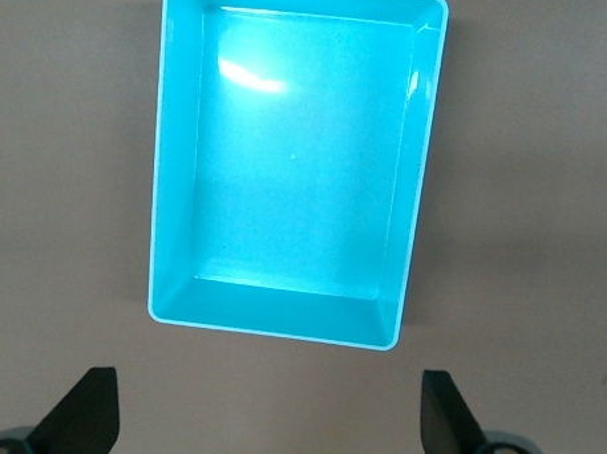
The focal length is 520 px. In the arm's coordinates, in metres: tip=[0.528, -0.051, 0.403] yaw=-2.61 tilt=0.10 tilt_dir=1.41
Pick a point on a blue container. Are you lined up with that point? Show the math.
Blue container: at (291, 154)
Going straight down, the gripper lands at: (315, 201)
Gap right in the picture ~ -0.025 m
Gap up in the picture ~ 0.052 m
Picture right, in the arm's axes = (cos(yaw), sin(yaw)) = (cos(-2.61), sin(-2.61)) = (-0.862, -0.507)
Picture up, in the arm's axes = (-sin(yaw), cos(yaw)) = (0.507, -0.862)
Move = gap right * picture right + gap up * picture up = -0.025 * (-0.862, -0.507) + 0.052 * (0.507, -0.862) = (0.048, -0.032) m
Goal = tip + move = (0.528, -0.051) + (0.048, -0.032) = (0.576, -0.083) m
Length of the move = sqrt(0.048**2 + (-0.032)**2) = 0.058 m
Lined up (within 0.02 m)? 0.058 >= 0.02, so no
